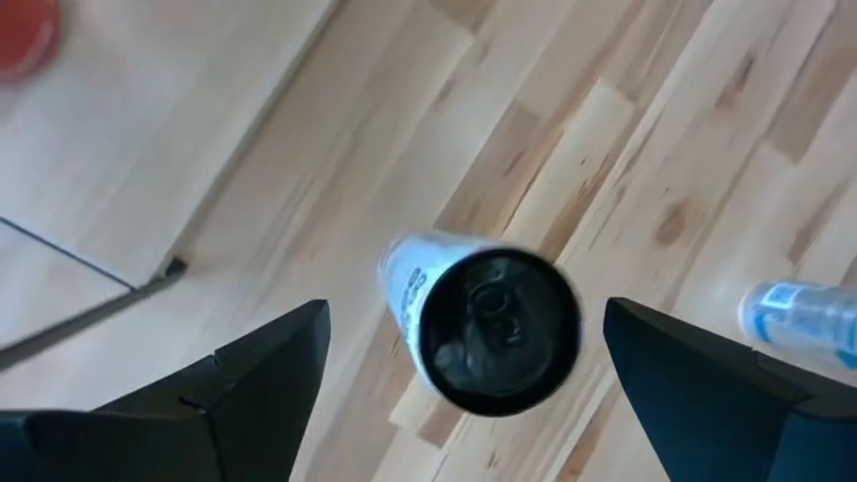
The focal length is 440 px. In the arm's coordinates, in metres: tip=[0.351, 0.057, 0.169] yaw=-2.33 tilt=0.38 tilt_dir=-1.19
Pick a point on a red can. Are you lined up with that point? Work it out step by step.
Red can: pixel (36, 38)
Going straight down, the gripper lands at: (450, 306)
Error right in the image: about -0.168 m
Error up in the image: about 0.112 m
Image right, in the arm's axes = (cos(yaw), sin(yaw)) = (cos(-2.33), sin(-2.33)) = (-0.688, -0.725)
Image up, in the arm's axes = (-sin(yaw), cos(yaw)) = (0.725, -0.688)
Move = error right * image right + error up * image up = -0.168 * (-0.688, -0.725) + 0.112 * (0.725, -0.688) = (0.197, 0.045) m
New position = tip + move = (0.351, 0.057) + (0.197, 0.045) = (0.548, 0.102) m
Length of the move = sqrt(0.197^2 + 0.045^2) = 0.202 m
Lined up (within 0.02 m)? 0.202 >= 0.02, so no
